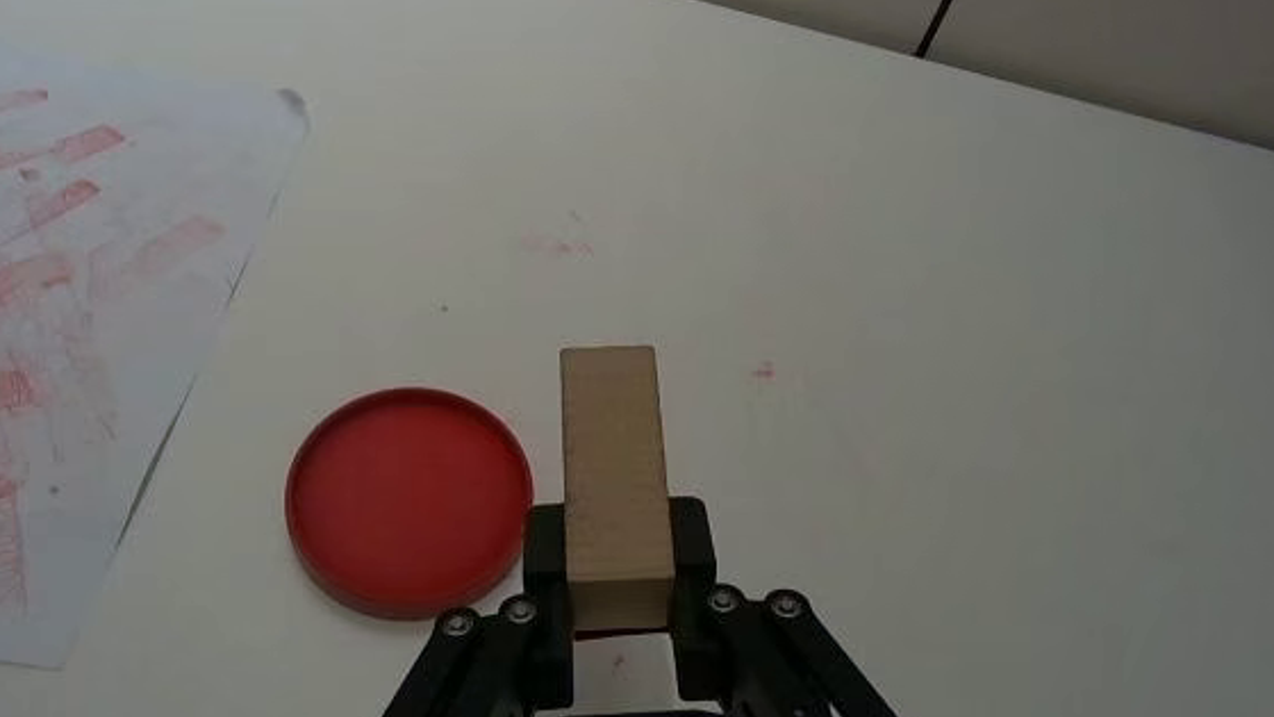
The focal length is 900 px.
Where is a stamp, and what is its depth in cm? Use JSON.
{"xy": [615, 481], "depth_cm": 16.3}
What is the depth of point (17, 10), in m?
0.343
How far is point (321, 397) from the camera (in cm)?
26.8
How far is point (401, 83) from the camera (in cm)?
35.5
